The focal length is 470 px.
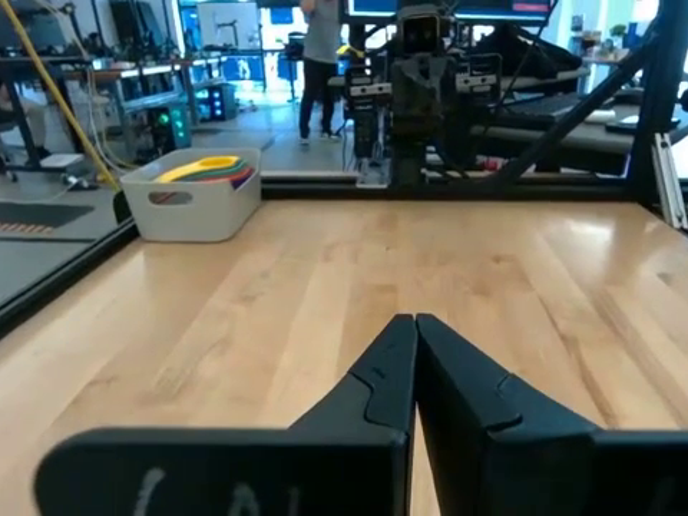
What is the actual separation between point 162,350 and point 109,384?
0.162 feet

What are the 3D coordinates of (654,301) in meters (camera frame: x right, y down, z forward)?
(0.304, 0.043, 0.434)

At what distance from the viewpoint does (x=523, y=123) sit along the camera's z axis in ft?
2.902

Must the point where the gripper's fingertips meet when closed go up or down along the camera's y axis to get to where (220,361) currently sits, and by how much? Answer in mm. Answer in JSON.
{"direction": "down", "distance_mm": 65}

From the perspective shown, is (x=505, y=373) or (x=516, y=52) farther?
(x=516, y=52)

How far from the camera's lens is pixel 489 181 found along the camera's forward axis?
2.365 ft

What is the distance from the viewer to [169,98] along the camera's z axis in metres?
4.132

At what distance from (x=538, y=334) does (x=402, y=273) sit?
0.165 meters

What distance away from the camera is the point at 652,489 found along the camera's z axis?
34 mm

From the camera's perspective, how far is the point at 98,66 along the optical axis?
3717 mm

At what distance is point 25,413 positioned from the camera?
0.338m

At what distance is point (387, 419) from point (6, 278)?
9.780 ft

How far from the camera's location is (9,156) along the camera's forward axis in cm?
442.5

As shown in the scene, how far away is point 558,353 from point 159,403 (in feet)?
1.019

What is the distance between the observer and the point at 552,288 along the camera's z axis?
466 millimetres

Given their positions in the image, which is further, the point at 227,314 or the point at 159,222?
the point at 159,222

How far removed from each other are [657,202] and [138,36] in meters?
4.202

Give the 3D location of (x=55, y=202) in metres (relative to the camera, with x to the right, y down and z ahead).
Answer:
(-2.194, -0.420, 3.644)

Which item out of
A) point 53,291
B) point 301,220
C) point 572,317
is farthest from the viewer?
point 301,220

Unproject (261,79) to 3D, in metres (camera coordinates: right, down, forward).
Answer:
(-0.822, -1.794, 4.725)

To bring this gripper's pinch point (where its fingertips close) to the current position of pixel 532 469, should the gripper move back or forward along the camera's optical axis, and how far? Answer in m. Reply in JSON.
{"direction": "back", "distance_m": 0.064}

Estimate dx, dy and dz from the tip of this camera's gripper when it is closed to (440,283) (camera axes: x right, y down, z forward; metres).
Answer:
(0.086, 0.006, 0.378)

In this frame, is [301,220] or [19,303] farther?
[301,220]

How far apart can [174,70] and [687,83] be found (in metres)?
4.331

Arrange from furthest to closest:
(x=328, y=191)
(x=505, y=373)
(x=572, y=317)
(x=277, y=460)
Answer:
(x=328, y=191)
(x=572, y=317)
(x=505, y=373)
(x=277, y=460)

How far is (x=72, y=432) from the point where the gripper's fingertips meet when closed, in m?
0.303

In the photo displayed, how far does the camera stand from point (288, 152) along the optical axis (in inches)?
146.80
